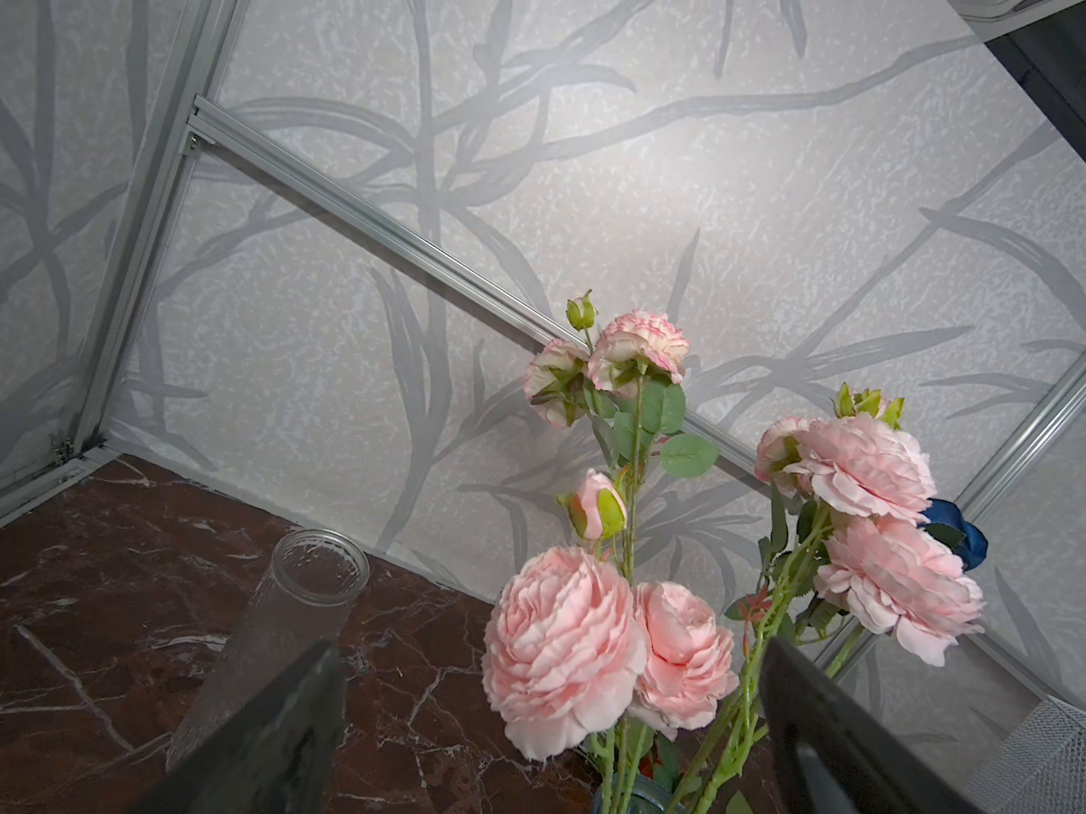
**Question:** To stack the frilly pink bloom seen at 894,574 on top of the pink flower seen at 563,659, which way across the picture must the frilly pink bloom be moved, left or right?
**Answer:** left

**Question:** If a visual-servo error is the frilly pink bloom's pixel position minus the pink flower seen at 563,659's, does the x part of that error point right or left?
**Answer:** right

